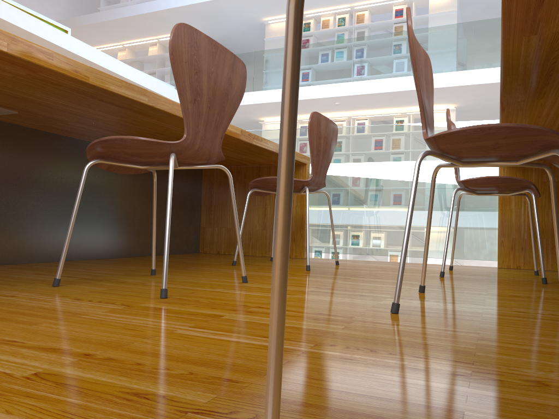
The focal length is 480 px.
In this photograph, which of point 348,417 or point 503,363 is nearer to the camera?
point 348,417

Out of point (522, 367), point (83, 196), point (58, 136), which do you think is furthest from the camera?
point (83, 196)

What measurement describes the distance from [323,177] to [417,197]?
2.41 ft

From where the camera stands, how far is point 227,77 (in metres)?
1.42

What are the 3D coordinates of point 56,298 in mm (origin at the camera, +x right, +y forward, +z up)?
(-509, 1105, -204)

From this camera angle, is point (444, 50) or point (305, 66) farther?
point (305, 66)

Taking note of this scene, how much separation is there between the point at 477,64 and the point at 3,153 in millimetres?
6836

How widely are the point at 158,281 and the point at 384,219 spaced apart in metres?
1.66

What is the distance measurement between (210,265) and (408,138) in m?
1.39

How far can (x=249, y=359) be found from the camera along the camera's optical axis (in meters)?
0.64

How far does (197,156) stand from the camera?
4.53 ft

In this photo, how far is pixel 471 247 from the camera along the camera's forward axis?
2.65m

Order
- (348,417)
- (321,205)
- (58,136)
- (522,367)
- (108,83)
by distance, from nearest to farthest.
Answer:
1. (348,417)
2. (522,367)
3. (108,83)
4. (58,136)
5. (321,205)

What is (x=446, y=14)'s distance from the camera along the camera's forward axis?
8.37 m

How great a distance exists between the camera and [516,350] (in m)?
0.74

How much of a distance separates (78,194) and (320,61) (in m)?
7.31

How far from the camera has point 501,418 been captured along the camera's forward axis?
18.3 inches

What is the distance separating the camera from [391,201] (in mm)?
2803

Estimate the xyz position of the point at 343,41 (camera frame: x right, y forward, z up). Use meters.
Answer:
(1.06, 7.97, 2.77)

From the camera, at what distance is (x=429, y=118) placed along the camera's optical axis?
1.26 m

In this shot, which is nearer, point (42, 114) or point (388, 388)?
point (388, 388)

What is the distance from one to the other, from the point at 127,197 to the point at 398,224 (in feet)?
4.93

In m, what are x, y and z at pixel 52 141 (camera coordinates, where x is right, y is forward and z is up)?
(-0.98, 2.08, 0.29)
